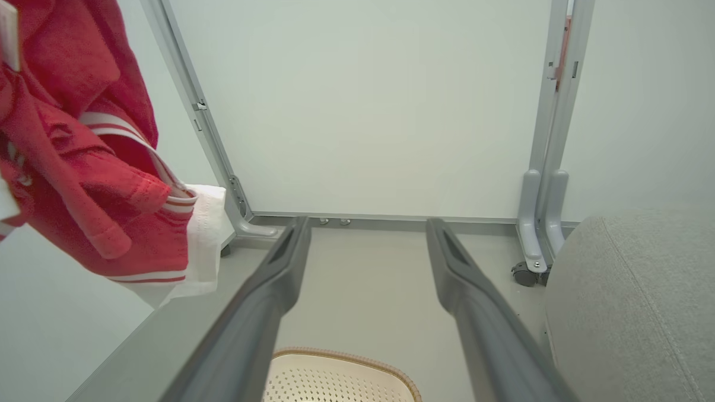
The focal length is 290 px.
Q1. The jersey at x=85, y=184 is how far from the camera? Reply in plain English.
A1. It's 0.138 m away.

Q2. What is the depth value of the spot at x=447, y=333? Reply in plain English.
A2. Roughly 0.658 m.

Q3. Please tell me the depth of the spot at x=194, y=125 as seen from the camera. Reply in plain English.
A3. I'd estimate 0.842 m.

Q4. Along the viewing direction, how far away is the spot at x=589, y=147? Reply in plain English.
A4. Close to 0.695 m.

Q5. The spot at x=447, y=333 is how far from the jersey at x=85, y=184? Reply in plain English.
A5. Somewhere around 0.692 m.

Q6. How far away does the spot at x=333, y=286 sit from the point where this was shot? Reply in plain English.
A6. The depth is 0.836 m.

